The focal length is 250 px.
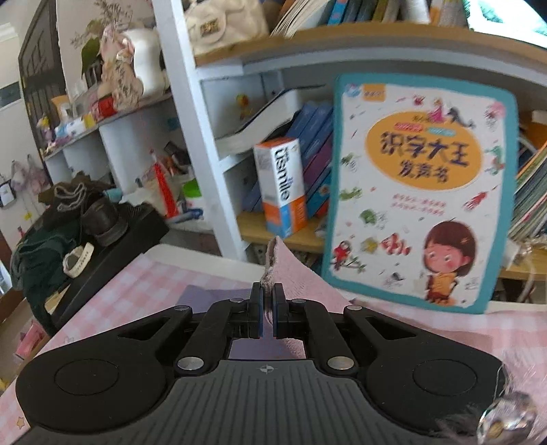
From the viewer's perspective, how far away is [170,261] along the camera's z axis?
0.473 meters

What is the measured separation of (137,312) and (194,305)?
12.6 cm

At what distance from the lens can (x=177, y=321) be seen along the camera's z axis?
0.250 ft

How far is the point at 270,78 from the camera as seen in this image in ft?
1.651

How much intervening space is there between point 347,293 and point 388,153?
0.620ft

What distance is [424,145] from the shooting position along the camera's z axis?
240 millimetres

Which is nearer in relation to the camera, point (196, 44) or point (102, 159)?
point (196, 44)

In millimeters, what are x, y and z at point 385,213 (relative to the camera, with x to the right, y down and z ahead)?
(145, -19, 284)

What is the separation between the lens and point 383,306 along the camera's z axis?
0.293 metres

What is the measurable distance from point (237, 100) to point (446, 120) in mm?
363

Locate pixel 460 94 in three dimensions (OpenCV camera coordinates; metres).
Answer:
(0.223, -0.153, 0.197)

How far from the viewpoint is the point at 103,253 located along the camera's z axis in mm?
449

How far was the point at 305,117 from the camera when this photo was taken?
35.1cm

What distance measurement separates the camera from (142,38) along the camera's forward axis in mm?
285

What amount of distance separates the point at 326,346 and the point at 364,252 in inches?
10.55

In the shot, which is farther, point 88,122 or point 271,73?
point 88,122

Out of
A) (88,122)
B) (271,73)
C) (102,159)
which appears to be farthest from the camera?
(102,159)

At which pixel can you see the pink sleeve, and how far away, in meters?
(291, 274), 0.157 meters
